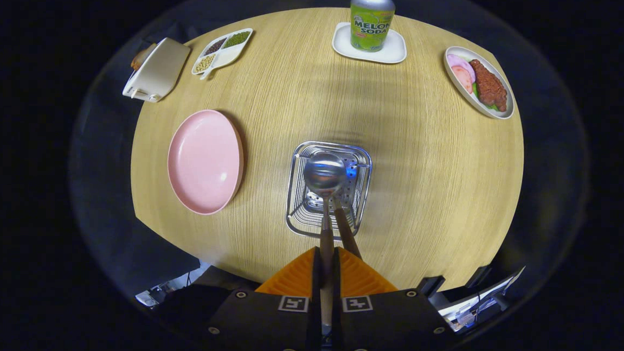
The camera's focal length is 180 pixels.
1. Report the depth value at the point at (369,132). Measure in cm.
25.0cm
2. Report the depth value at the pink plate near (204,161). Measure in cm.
30.4cm
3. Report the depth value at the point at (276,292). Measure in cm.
7.5cm
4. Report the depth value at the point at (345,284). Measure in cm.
8.3cm
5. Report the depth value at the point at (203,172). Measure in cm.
30.7cm
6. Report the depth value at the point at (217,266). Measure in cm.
34.5cm
